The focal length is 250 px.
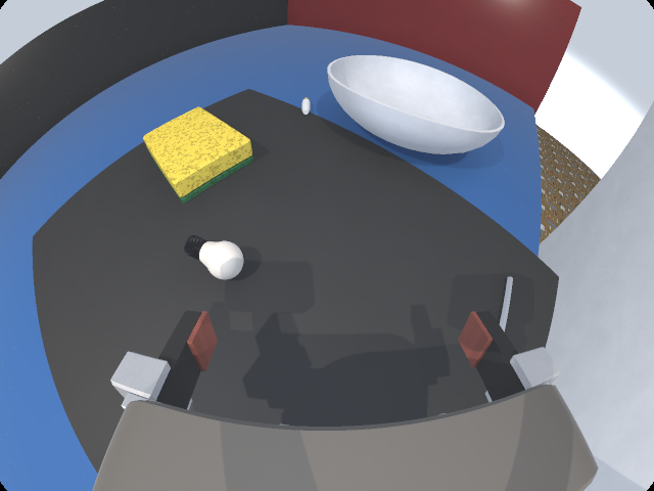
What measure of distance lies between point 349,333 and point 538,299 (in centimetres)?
16.1

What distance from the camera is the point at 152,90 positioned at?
0.335m

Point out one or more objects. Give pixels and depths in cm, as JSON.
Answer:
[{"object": "plug", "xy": [306, 105], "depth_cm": 25.7}, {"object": "sponge", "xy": [197, 151], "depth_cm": 17.9}, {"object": "bowl", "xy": [417, 98], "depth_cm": 28.5}, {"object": "bulb", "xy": [216, 256], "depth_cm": 13.1}]

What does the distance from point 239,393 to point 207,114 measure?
25.1cm

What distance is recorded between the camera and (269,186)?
0.194 meters

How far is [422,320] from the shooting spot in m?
0.142

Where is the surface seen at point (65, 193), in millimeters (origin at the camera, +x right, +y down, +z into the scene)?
(-325, -64, 185)

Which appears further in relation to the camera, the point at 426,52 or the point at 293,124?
the point at 426,52

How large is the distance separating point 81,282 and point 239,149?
0.582ft

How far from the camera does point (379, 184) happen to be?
0.666 ft

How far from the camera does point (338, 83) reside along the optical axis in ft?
0.605

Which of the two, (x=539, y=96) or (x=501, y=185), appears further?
(x=539, y=96)

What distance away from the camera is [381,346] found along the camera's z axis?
0.132 metres

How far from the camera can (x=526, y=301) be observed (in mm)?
150

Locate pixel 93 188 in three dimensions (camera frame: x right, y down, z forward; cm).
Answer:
(-26.0, -6.3, 18.9)

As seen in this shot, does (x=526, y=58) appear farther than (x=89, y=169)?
Yes

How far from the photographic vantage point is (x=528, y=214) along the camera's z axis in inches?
8.07

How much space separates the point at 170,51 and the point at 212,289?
0.801 m
